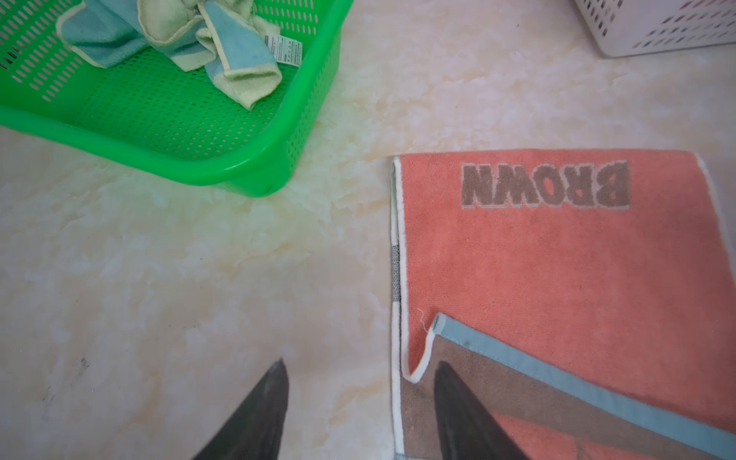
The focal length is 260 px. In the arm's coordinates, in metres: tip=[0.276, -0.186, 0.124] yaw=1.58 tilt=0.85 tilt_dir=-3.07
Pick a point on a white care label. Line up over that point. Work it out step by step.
White care label: pixel (285, 48)
Where the gripper would land: (366, 357)
Error right in the image ≈ -0.089 m
Error up in the image ≈ 0.308 m
Image right, in the arm's axes = (cos(yaw), sin(yaw)) = (cos(1.58), sin(1.58)) = (-0.009, 1.000)
Image up, in the arm's axes = (-sin(yaw), cos(yaw)) = (-1.000, -0.009)
Move = error right · image right + error up · image up = -0.089 · (-0.009, 1.000) + 0.308 · (-1.000, -0.009) = (-0.307, -0.092) m
Target = tip + move = (0.276, -0.186) + (-0.307, -0.092) = (-0.031, -0.278) m
Length of the move = √((-0.307)² + (-0.092)²) = 0.320 m
Lined up to begin with (within 0.02 m)? 0.320 ≥ 0.02, so no
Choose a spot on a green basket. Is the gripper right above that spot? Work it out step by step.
Green basket: pixel (149, 115)
Where the gripper would land: (366, 357)
Error right in the image ≈ -0.248 m
Error up in the image ≈ 0.239 m
Image right, in the arm's axes = (cos(yaw), sin(yaw)) = (cos(1.58), sin(1.58)) = (-0.009, 1.000)
Image up, in the arm's axes = (-sin(yaw), cos(yaw)) = (-1.000, -0.009)
Move = error right · image right + error up · image up = -0.248 · (-0.009, 1.000) + 0.239 · (-1.000, -0.009) = (-0.237, -0.250) m
Target = tip + move = (0.276, -0.186) + (-0.237, -0.250) = (0.039, -0.436) m
Length of the move = √((-0.237)² + (-0.250)²) = 0.344 m
Lined up (within 0.02 m)? 0.344 ≥ 0.02, so no
